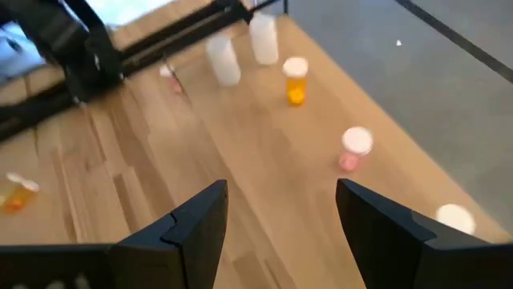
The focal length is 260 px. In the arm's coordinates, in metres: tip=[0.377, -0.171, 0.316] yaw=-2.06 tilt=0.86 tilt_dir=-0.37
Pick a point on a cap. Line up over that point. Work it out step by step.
Cap: pixel (357, 137)
Spot straight below the gripper: (297, 244)
Error right in the picture ≈ 0.061 m
Error up in the picture ≈ 0.083 m
Picture right, in the arm's axes = (cos(yaw), sin(yaw)) = (cos(-2.06), sin(-2.06)) = (-0.470, -0.883)
Picture up, in the arm's axes = (-sin(yaw), cos(yaw)) = (0.883, -0.470)
Move = error right × picture right + error up × picture up = 0.061 × (-0.470, -0.883) + 0.083 × (0.883, -0.470) = (0.045, -0.093) m
New position = tip + move = (0.377, -0.171) + (0.045, -0.093) = (0.422, -0.264) m
Distance to move = √(0.045² + (-0.093)²) = 0.103 m
Lined up already (within 0.02 m)? 0.103 ≥ 0.02, so no
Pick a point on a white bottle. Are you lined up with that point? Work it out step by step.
White bottle: pixel (262, 24)
Spot straight below the gripper: (297, 244)
Error right in the picture ≈ -0.025 m
Error up in the picture ≈ 0.245 m
Picture right, in the arm's axes = (cos(yaw), sin(yaw)) = (cos(-2.06), sin(-2.06)) = (-0.470, -0.883)
Picture up, in the arm's axes = (-sin(yaw), cos(yaw)) = (0.883, -0.470)
Move = error right × picture right + error up × picture up = -0.025 × (-0.470, -0.883) + 0.245 × (0.883, -0.470) = (0.228, -0.093) m
New position = tip + move = (0.377, -0.171) + (0.228, -0.093) = (0.605, -0.264) m
Distance to move = √(0.228² + (-0.093)²) = 0.246 m
Lined up (within 0.02 m)? 0.246 ≥ 0.02, so no
